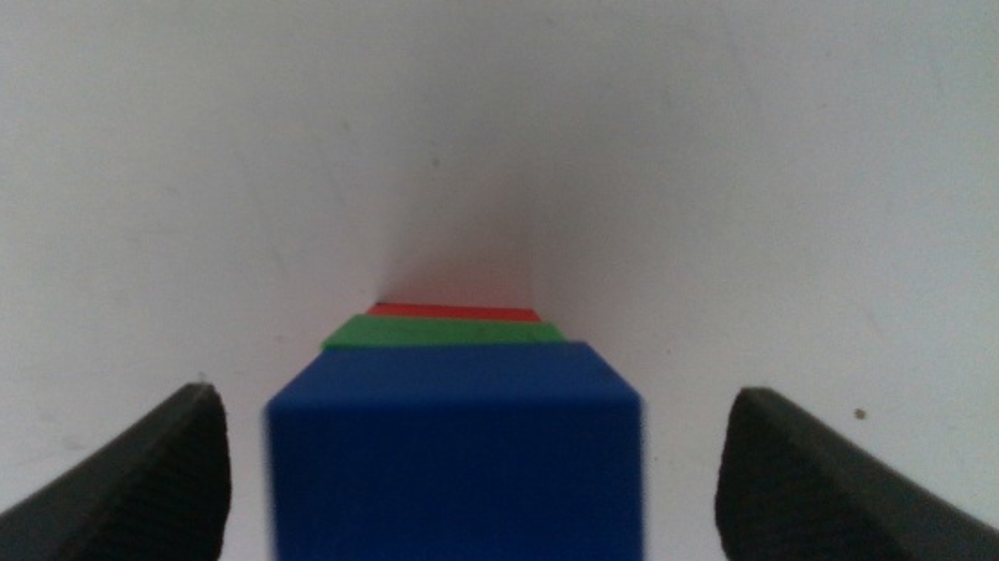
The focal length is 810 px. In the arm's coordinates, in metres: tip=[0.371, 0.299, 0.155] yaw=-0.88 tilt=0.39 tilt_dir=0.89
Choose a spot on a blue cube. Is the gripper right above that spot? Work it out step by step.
Blue cube: at (454, 452)
Spot straight below the gripper: (474, 414)
Gap right in the image: about -0.004 m
Gap up in the image: about -0.006 m
Image right, in the arm's axes = (cos(yaw), sin(yaw)) = (cos(-0.88), sin(-0.88)) = (0.637, -0.771)
Image up, in the arm's axes = (-sin(yaw), cos(yaw)) = (0.771, 0.637)
Move = gap right * image right + gap up * image up = -0.004 * (0.637, -0.771) + (-0.006) * (0.771, 0.637) = (-0.007, -0.001) m
Goal = tip + move = (0.371, 0.299) + (-0.007, -0.001) = (0.364, 0.298) m
Length of the move = sqrt((-0.007)^2 + (-0.001)^2) = 0.007 m
Lined up (within 0.02 m)? 0.007 < 0.02, so yes
